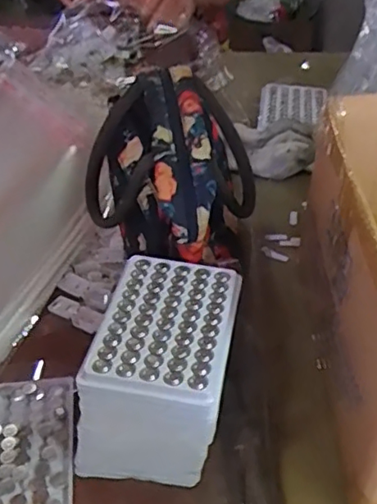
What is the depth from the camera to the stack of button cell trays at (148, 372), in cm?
45.1
